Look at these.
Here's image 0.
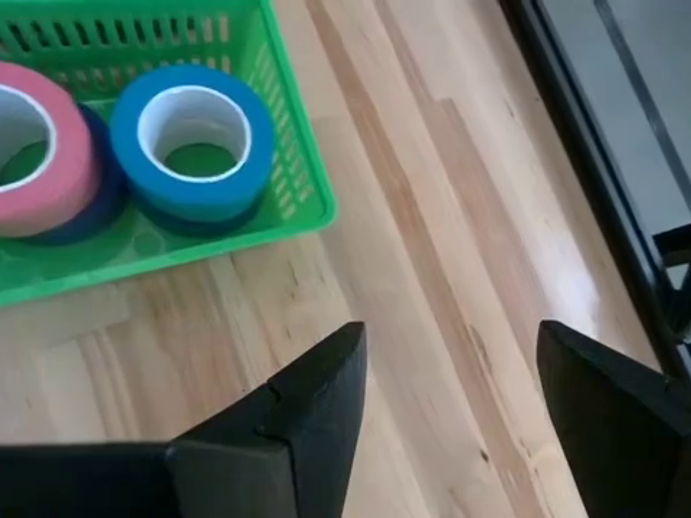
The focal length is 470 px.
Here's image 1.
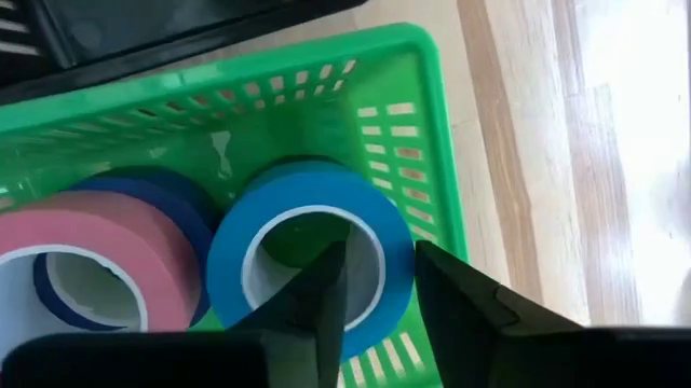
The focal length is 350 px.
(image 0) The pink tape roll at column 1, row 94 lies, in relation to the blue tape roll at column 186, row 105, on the left side of it in the image.
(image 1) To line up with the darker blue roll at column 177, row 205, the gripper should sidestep left.
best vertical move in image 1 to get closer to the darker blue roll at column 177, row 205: up
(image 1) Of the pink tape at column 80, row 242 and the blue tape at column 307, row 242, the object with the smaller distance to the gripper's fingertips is the blue tape.
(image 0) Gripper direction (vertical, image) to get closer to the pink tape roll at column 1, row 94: up.
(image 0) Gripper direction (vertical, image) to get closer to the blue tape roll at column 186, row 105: up.
